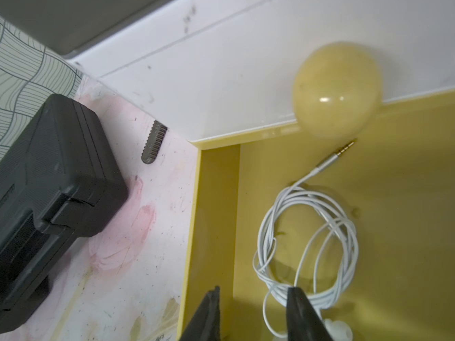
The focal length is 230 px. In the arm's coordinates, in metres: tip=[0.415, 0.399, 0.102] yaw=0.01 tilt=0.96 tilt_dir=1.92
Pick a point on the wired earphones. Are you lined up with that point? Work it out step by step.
Wired earphones: at (328, 298)
Where the gripper would land, going straight down: (300, 293)
Gap right in the picture ≈ 0.020 m
Gap up in the picture ≈ -0.001 m
Picture right, in the arm's axes = (cos(yaw), sin(yaw)) = (cos(0.01), sin(0.01)) = (1.000, 0.010)
Picture up, in the arm's axes = (-sin(yaw), cos(yaw)) = (-0.010, 1.000)
Move = gap right × picture right + gap up × picture up = 0.020 × (1.000, 0.010) + (-0.001) × (-0.010, 1.000) = (0.020, -0.001) m
Target = tip + move = (0.415, 0.399) + (0.020, -0.001) = (0.435, 0.398) m
Length of the move = √(0.020² + (-0.001)²) = 0.02002 m
Lined up (within 0.02 m)? 0.02002 ≥ 0.02, so no
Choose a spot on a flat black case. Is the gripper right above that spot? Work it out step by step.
Flat black case: at (32, 214)
Where the gripper would land, going straight down: (300, 293)
Gap right in the picture ≈ -0.274 m
Gap up in the picture ≈ 0.065 m
Picture right, in the arm's axes = (cos(yaw), sin(yaw)) = (cos(0.01), sin(0.01)) = (1.000, 0.010)
Picture up, in the arm's axes = (-sin(yaw), cos(yaw)) = (-0.010, 1.000)
Move = gap right × picture right + gap up × picture up = -0.274 × (1.000, 0.010) + 0.065 × (-0.010, 1.000) = (-0.275, 0.062) m
Target = tip + move = (0.415, 0.399) + (-0.275, 0.062) = (0.140, 0.461) m
Length of the move = √((-0.275)² + 0.062²) = 0.282 m
Lined up (within 0.02 m)? 0.282 ≥ 0.02, so no
